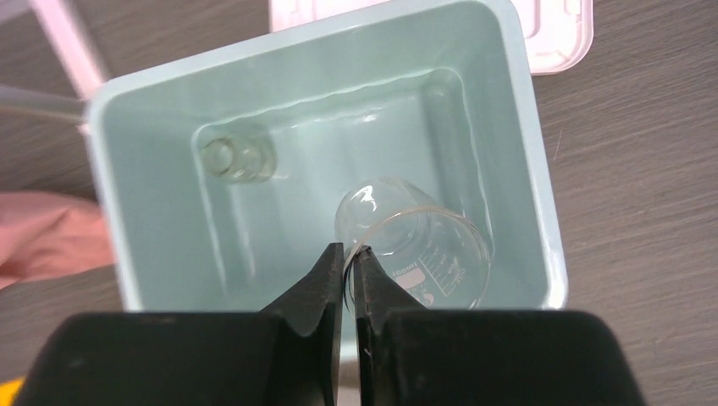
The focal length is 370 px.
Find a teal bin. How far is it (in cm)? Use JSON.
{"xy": [384, 90], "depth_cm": 33.9}
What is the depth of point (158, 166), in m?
0.290
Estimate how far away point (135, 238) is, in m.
0.261
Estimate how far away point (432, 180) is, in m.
0.360
